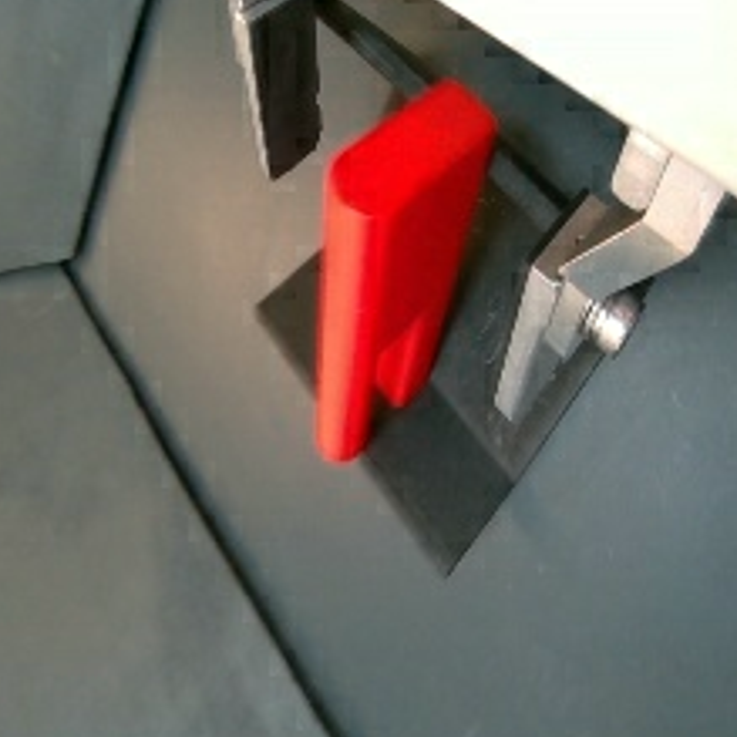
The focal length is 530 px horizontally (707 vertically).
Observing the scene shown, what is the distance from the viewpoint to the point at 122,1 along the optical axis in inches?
11.78

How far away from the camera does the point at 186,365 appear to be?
0.320 m

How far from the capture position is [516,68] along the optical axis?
0.202 m

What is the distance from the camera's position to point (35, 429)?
1.090 ft

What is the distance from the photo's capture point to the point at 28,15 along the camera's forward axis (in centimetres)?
29.8

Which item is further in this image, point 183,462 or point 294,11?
point 183,462

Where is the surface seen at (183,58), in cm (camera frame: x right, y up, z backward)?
(-10.6, 13.3, -29.6)

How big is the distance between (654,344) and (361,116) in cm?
14.3

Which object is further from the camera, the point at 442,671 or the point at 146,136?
the point at 146,136

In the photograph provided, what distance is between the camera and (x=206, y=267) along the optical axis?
0.302 metres

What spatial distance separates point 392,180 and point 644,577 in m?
0.150

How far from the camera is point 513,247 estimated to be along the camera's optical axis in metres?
0.202

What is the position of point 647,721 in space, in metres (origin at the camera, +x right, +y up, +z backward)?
(0.106, -0.101, -0.200)

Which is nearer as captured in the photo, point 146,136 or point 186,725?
point 186,725

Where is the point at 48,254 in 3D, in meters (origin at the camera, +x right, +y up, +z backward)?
(-0.224, 0.060, -0.364)

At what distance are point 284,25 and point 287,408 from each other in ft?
0.540

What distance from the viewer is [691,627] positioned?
18.9 cm

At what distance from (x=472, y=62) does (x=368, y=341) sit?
0.110m

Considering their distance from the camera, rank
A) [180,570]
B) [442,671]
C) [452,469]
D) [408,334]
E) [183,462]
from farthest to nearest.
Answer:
1. [183,462]
2. [180,570]
3. [442,671]
4. [452,469]
5. [408,334]

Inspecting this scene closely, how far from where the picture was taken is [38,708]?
0.279m

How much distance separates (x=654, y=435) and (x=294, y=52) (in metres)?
0.157

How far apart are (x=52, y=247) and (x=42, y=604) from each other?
18.0cm

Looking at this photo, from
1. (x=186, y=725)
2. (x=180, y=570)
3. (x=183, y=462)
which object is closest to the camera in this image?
(x=186, y=725)
